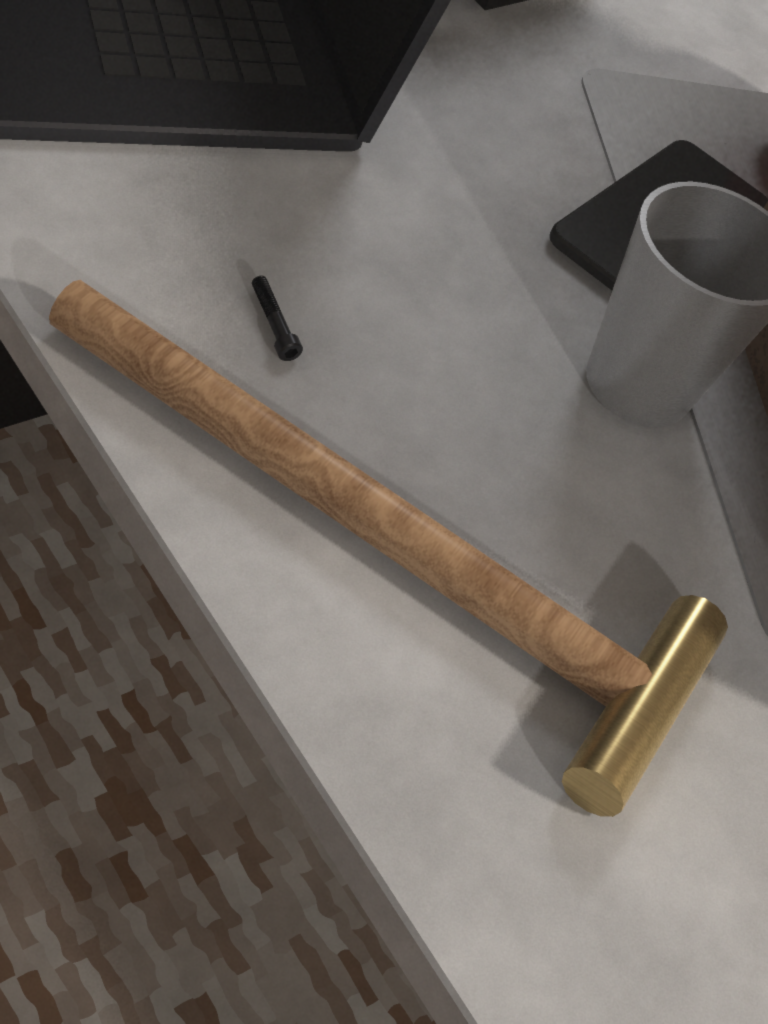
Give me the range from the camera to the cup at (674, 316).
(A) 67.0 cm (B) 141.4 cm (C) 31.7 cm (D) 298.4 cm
(A)
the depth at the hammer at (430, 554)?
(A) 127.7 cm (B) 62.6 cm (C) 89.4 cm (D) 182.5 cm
(B)
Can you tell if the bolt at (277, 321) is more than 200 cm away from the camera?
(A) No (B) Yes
(A)
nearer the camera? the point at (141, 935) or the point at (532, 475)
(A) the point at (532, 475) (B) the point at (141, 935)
(A)
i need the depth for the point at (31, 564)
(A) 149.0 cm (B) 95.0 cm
(A)
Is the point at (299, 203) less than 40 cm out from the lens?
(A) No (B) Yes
(A)
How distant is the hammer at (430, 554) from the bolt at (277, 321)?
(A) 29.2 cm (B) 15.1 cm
(B)
